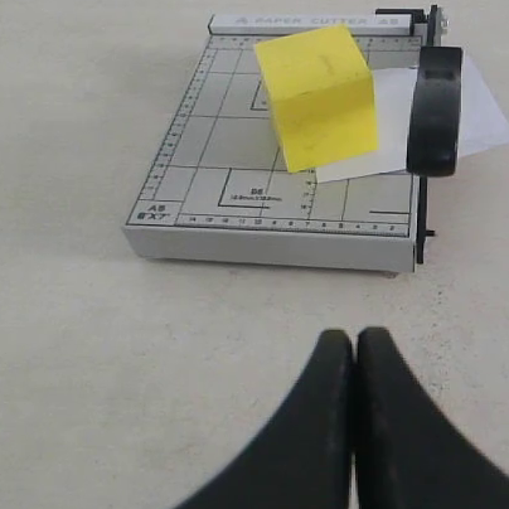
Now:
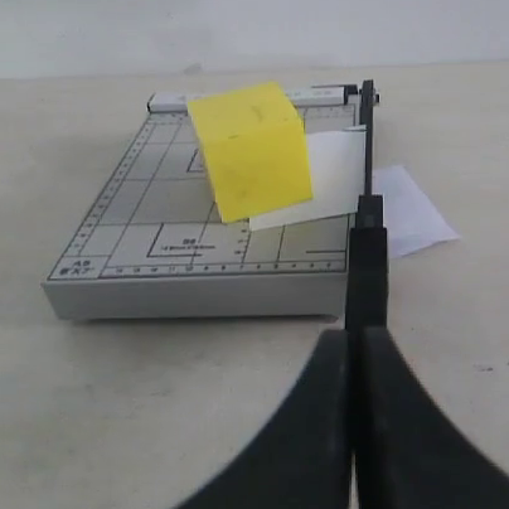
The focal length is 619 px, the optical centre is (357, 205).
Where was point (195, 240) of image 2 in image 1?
[263, 190]
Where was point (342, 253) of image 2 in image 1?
[405, 216]
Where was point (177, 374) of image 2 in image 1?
[247, 320]
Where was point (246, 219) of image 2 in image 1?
[311, 170]
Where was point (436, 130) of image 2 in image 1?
[504, 62]
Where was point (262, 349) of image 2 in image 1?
[326, 301]
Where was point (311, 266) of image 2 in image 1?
[375, 228]
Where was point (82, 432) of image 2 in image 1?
[165, 370]
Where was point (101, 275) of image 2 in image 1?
[176, 222]
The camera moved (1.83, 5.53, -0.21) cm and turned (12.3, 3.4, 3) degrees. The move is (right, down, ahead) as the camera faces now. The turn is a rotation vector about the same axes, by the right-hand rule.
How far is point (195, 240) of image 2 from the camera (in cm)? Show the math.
Match in image 1: (263, 190)
Lens distortion: small
Corrected for the turn = (263, 190) rotated by (-12.3, -3.4, -3) degrees = (226, 331)
Parallax in y = 331 - 240 = 91 px
Pixels from centre = 331 - 205 = 126 px
Depth = (focal length · move down - pixels from centre · move ahead) / parallax = (619 · 5.53 - 126 · (-0.21)) / 91 = (3423.07 - (-26.46)) / 91 = 3449.53 / 91 = 37.9 cm
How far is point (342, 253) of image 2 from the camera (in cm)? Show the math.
Match in image 1: (405, 216)
Lens distortion: small
Corrected for the turn = (405, 216) rotated by (-12.3, -3.4, -3) degrees = (373, 350)
Parallax in y = 350 - 253 = 97 px
Pixels from centre = 350 - 205 = 145 px
Depth = (focal length · move down - pixels from centre · move ahead) / parallax = (619 · 5.53 - 145 · (-0.21)) / 97 = (3423.07 - (-30.45)) / 97 = 3453.52 / 97 = 35.6 cm
